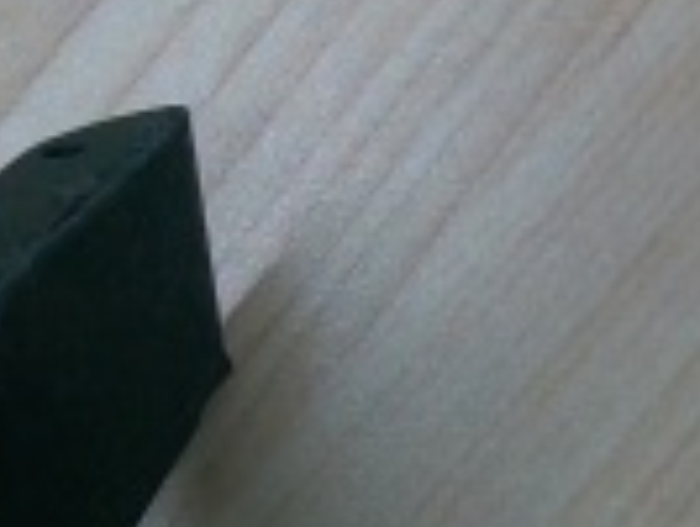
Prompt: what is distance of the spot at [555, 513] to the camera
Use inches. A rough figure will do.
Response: 4 inches

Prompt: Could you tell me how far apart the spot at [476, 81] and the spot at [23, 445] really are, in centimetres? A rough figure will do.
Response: 6 centimetres

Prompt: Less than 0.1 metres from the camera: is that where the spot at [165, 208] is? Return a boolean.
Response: True

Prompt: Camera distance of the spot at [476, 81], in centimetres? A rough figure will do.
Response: 11 centimetres

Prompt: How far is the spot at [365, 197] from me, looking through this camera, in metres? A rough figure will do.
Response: 0.11 metres

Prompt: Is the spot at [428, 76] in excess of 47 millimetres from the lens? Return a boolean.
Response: True

